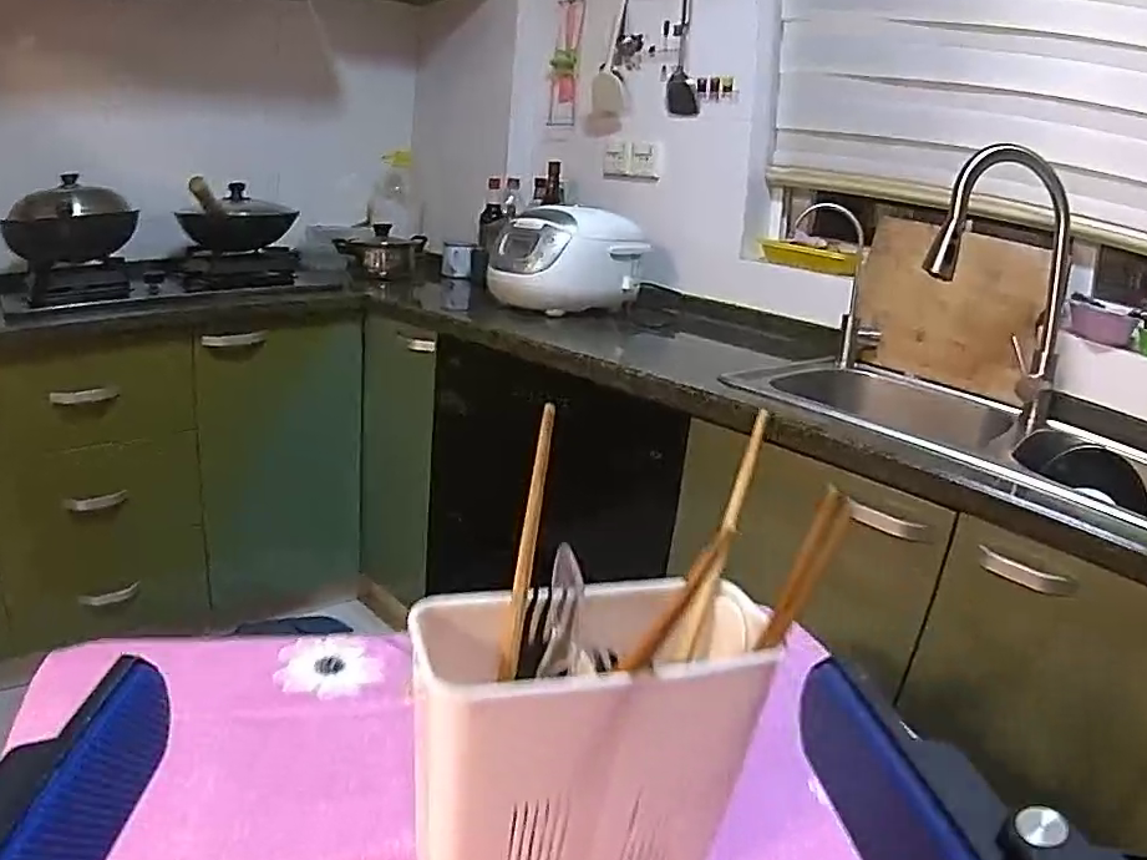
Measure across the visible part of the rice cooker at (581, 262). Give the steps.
Physical span ≈ 30.6 cm
Opposite edges: (495, 242), (641, 277)
Span in the image = √((641 − 495)² + (277 − 242)²) = 150 px
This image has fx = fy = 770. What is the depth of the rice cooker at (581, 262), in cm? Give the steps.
Depth = focal length × physical span ÷ span in the image = 770 × 30.6 ÷ 150 = 157.1 cm
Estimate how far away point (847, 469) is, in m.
0.858
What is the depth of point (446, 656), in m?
0.306
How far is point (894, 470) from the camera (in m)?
0.805
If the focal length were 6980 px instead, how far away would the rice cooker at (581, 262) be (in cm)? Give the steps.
Depth = focal length × physical span ÷ span in the image = 6980 × 30.6 ÷ 150 = 1423.9 cm
